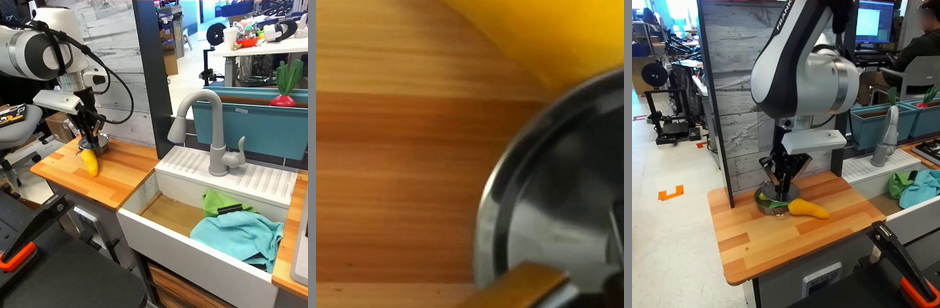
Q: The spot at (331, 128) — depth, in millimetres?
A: 209 millimetres
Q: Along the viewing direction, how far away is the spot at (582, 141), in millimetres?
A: 164 millimetres
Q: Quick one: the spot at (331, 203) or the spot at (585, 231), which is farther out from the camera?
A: The spot at (331, 203)
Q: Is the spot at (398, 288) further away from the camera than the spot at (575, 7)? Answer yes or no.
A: Yes
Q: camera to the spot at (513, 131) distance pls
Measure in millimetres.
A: 209 millimetres
